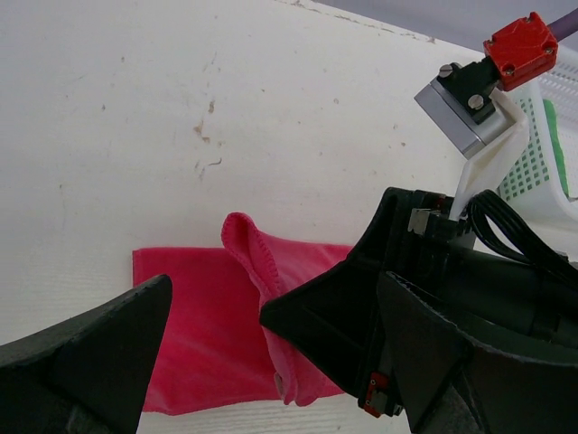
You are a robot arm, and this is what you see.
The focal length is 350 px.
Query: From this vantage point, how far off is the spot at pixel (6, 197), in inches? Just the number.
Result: 11.6
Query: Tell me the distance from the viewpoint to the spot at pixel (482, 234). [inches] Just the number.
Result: 6.0
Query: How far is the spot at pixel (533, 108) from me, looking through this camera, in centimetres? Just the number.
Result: 44.0
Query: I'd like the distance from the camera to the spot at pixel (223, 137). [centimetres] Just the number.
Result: 38.2
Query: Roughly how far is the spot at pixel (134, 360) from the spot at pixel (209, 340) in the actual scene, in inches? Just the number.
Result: 8.5
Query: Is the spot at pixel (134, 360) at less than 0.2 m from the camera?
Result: yes
